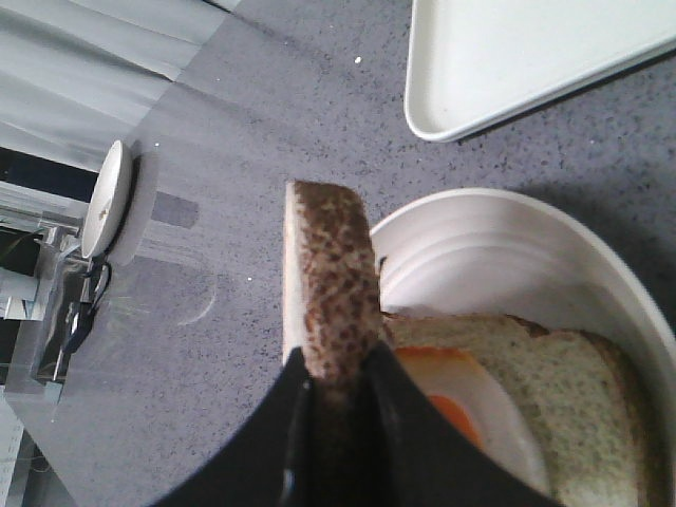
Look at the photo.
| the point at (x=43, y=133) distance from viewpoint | 1025 millimeters |
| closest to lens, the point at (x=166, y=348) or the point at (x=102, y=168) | the point at (x=166, y=348) |
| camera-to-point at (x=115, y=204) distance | 807 millimeters |
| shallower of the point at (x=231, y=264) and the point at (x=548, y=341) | the point at (x=548, y=341) |
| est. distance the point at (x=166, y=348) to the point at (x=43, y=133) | 729 millimeters |
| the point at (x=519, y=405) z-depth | 165 millimeters |
